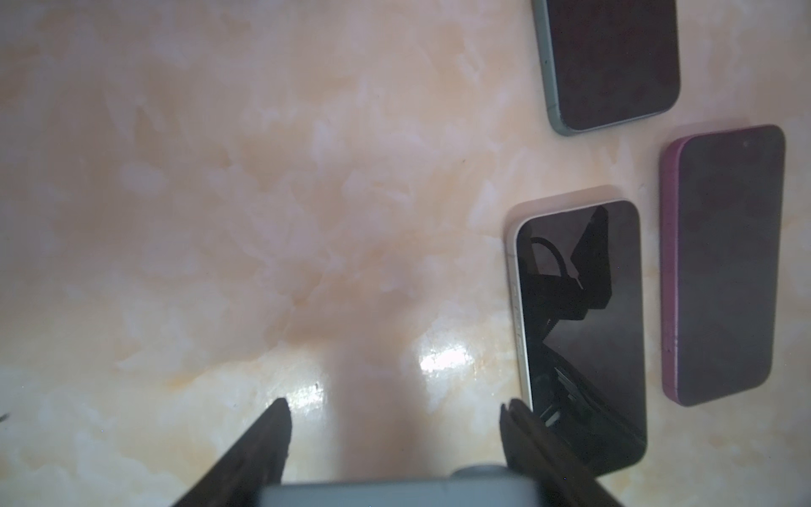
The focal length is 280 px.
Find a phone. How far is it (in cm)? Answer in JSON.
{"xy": [722, 170], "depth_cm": 15.2}
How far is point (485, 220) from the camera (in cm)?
14.6
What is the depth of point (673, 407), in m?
0.176
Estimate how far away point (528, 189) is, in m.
0.148
